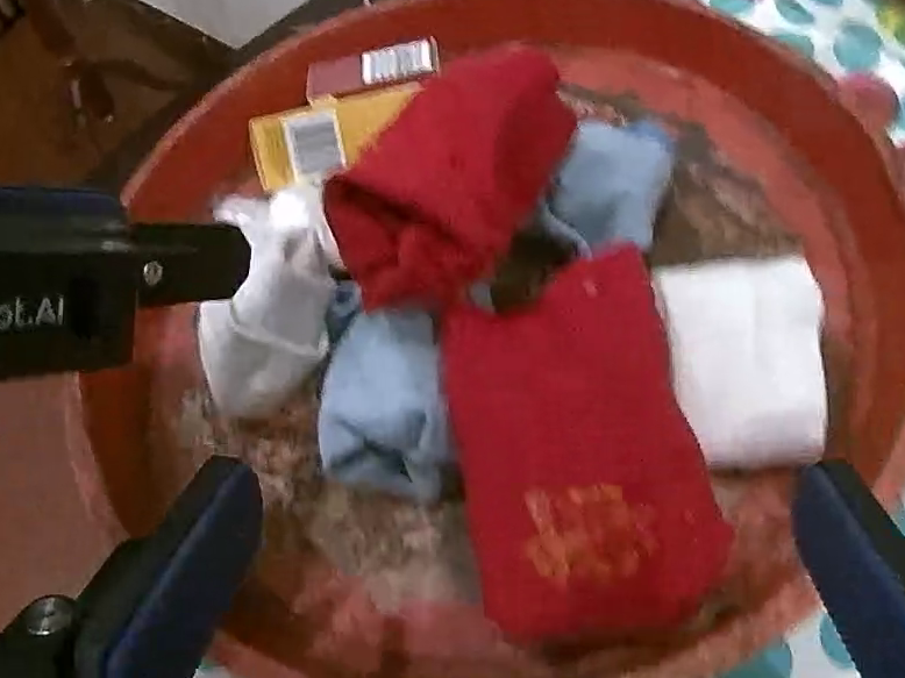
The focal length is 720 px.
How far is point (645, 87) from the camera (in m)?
0.336
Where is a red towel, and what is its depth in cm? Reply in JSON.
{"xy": [597, 525], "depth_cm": 16.5}
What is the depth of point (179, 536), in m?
0.082
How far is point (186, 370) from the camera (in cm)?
26.7
